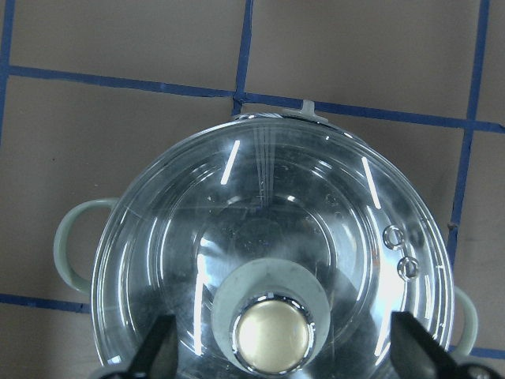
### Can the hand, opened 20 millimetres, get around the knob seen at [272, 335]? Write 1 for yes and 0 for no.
0

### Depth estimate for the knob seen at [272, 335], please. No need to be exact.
187 millimetres

